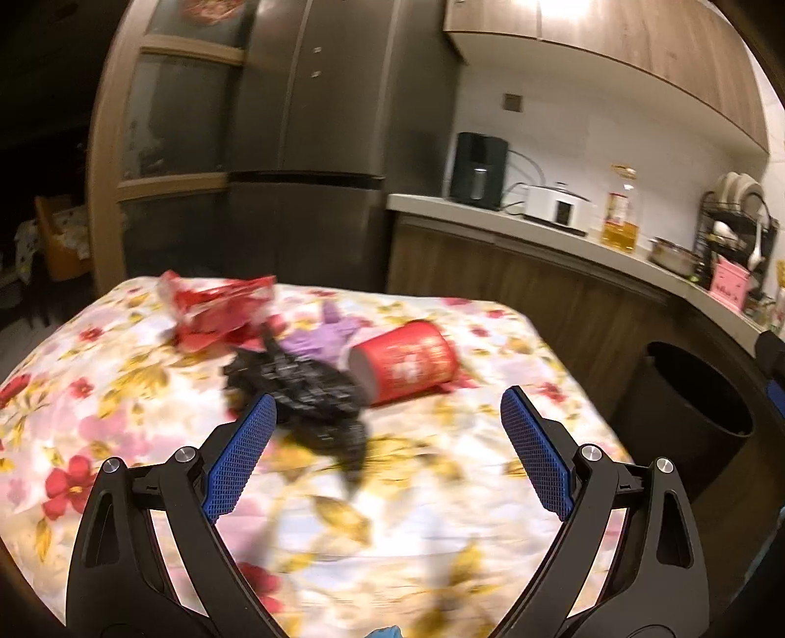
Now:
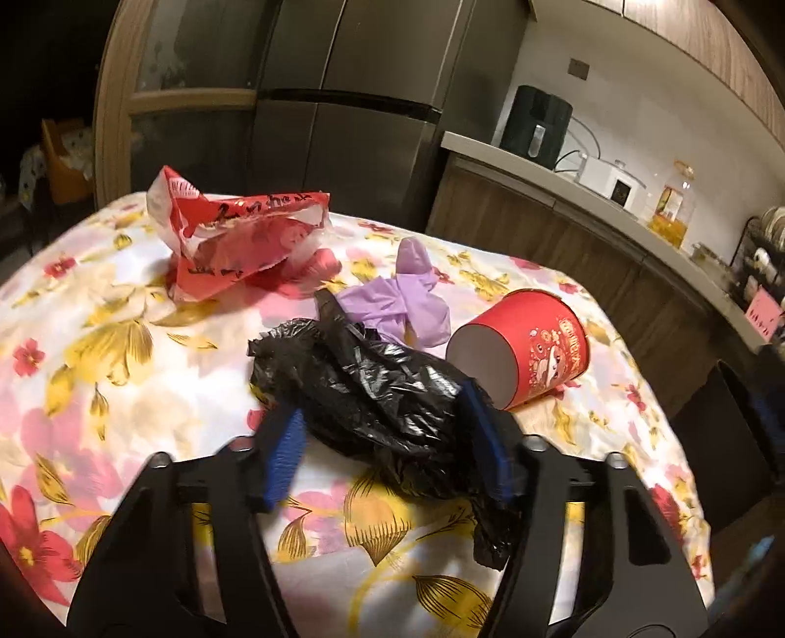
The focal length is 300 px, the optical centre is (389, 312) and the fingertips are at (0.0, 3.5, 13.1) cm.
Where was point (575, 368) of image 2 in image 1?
[444, 369]
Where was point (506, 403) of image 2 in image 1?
[375, 393]
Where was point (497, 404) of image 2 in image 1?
[371, 395]
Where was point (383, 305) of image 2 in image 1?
[304, 344]
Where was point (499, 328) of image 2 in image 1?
[368, 347]
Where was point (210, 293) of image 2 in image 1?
[203, 346]
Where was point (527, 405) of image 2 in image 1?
[410, 399]
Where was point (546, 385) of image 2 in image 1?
[408, 381]
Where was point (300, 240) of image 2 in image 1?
[256, 310]
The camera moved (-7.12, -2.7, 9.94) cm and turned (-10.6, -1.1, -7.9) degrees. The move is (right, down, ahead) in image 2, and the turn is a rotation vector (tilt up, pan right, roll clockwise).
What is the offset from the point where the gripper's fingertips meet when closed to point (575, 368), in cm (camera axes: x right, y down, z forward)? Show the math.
In image 1: (444, 369)
Lens distortion: too large to triangulate
Depth ≈ 16.3 cm
Right of the camera ≈ 12.0 cm
Down from the camera ≈ 3.6 cm
From the fingertips = (right, down, depth) - fingertips = (12.0, 3.6, 16.3) - (0.0, 3.5, 13.1) = (12.0, 0.1, 3.2) cm
Between the fingers? no
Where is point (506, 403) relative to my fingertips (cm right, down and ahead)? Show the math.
In image 1: (375, 393)
Lens distortion: too large to triangulate
Depth ≈ 13.8 cm
Right of the camera ≈ 5.9 cm
Down from the camera ≈ 4.6 cm
From the fingertips = (right, down, depth) - fingertips = (5.9, 4.6, 13.8) - (0.0, 3.5, 13.1) = (5.9, 1.1, 0.7) cm
Between the fingers? no
